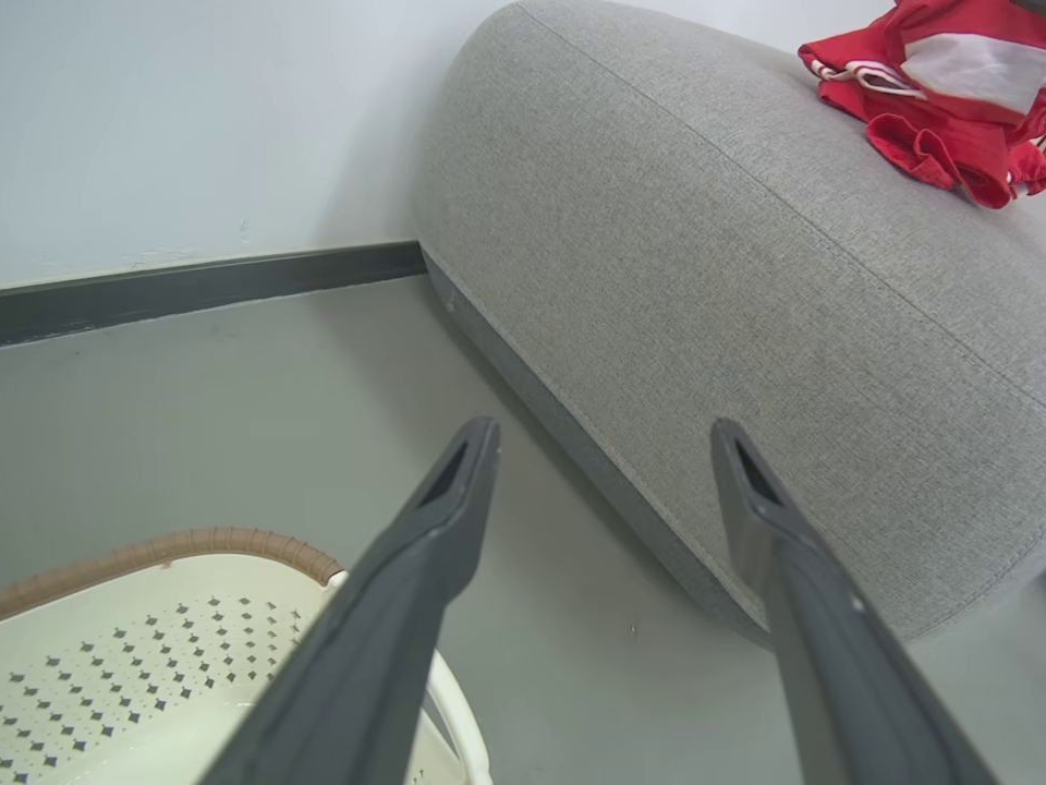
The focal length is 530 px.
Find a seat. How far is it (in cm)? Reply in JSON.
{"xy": [773, 274], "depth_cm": 30.4}
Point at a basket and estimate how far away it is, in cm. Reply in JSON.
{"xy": [120, 655], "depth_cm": 24.6}
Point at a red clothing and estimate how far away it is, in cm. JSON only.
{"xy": [948, 98], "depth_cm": 34.8}
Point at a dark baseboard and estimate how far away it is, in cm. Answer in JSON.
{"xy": [172, 289], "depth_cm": 45.3}
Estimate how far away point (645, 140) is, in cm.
33.2
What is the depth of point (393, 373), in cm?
52.3
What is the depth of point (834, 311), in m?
0.292
